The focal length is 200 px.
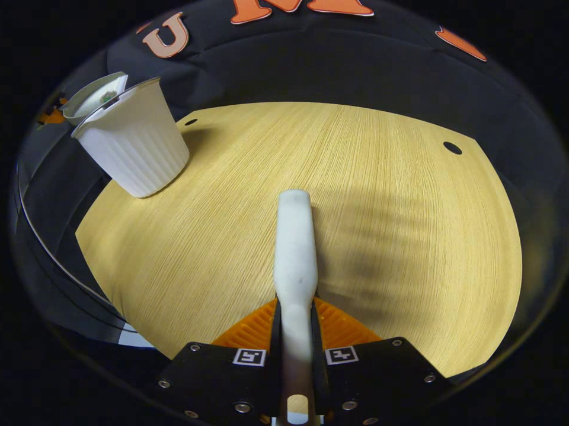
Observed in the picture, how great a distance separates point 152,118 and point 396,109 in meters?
0.51

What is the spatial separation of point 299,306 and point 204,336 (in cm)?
13.7

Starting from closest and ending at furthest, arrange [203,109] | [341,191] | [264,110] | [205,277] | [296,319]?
[296,319], [205,277], [341,191], [264,110], [203,109]

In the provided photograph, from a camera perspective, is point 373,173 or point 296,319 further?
point 373,173

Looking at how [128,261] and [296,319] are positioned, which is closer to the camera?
[296,319]

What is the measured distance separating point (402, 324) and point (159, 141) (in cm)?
43.2

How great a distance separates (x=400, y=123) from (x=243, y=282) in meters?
0.46

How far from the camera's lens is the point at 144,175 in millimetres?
252

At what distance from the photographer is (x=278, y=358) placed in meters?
0.07

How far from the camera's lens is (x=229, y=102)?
47.9 centimetres

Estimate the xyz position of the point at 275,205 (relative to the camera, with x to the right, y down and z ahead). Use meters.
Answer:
(-0.011, -0.012, 0.241)

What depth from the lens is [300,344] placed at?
0.09 m

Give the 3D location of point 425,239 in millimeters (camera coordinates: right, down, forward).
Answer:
(173, 36, 184)

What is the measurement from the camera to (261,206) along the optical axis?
0.24 meters

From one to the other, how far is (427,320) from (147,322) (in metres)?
0.35

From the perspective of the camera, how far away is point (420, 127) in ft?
1.03

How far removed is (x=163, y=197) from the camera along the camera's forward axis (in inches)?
11.33

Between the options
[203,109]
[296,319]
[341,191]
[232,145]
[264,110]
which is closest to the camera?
[296,319]

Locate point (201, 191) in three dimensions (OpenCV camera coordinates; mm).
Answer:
(-131, -39, 279)

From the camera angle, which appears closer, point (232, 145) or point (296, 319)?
point (296, 319)

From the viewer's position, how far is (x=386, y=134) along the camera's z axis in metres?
0.30

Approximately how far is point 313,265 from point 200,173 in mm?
269

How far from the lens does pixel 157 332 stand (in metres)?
0.16
